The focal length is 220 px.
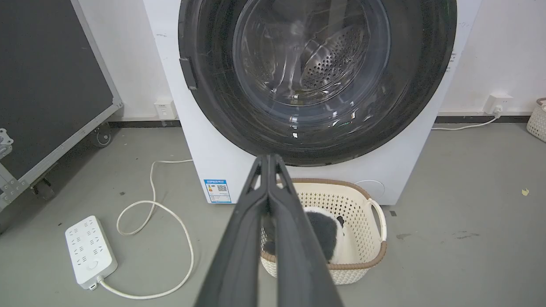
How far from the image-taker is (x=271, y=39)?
434mm

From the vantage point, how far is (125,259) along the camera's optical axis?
620 millimetres

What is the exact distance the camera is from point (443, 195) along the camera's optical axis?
734 mm

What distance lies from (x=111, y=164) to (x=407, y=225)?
48.04 inches

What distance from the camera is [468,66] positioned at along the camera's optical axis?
2.942ft

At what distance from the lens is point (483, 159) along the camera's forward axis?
85.4cm

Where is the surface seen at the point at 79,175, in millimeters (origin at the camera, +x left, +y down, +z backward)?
(863, 101, -939)

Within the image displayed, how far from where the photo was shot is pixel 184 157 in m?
0.979

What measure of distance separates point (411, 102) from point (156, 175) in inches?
36.40

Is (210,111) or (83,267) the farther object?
(83,267)

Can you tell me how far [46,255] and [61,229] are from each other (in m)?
0.096

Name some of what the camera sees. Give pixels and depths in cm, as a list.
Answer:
- holed steel drum (329, 66): 46.3 cm

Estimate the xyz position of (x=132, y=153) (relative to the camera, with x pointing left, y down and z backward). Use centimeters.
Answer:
(68.2, -0.1, -104.1)

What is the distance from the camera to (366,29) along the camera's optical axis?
0.409m

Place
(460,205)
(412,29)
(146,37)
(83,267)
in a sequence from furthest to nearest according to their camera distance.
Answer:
1. (146,37)
2. (460,205)
3. (83,267)
4. (412,29)

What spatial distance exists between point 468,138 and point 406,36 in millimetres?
930

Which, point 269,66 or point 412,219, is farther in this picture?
point 412,219

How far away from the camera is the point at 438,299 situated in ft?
1.618
